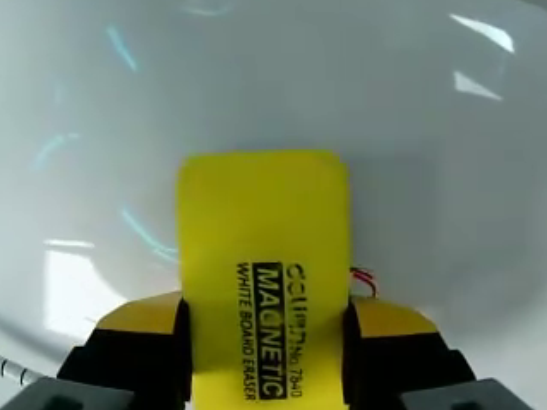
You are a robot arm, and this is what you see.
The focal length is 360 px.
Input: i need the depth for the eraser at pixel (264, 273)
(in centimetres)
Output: Roughly 9.8 centimetres from the viewpoint.
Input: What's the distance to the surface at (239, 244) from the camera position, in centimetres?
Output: 9.8 centimetres.
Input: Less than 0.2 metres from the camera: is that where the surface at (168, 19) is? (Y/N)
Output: Y
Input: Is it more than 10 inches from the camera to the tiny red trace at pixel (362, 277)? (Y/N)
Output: N
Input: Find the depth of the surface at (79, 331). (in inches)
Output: Somewhere near 4.9 inches.
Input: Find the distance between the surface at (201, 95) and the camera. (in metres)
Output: Maybe 0.127 metres.
